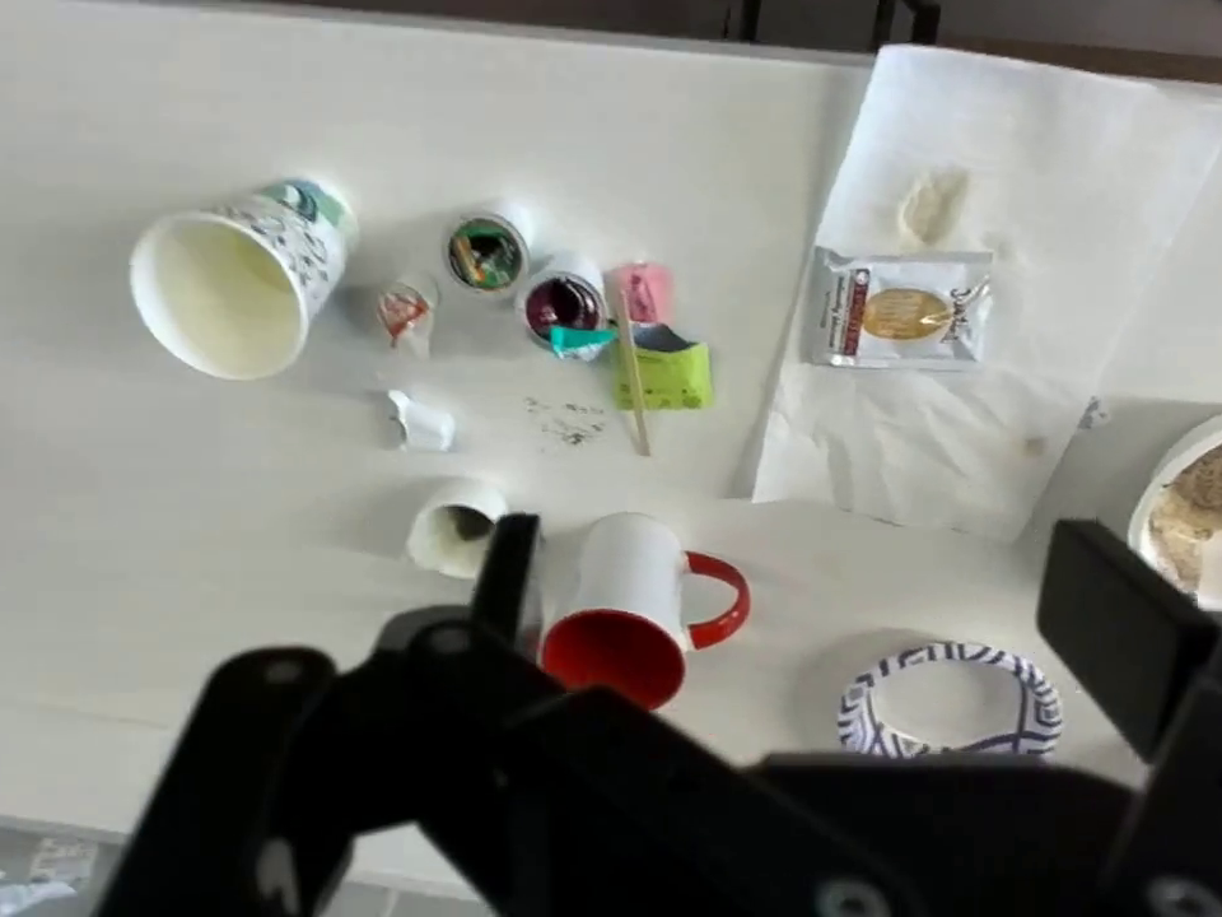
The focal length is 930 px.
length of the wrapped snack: 9.9 cm
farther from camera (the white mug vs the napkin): The white mug
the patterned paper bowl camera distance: 64.9 cm
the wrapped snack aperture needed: 6.4 cm
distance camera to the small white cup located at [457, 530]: 62.7 cm
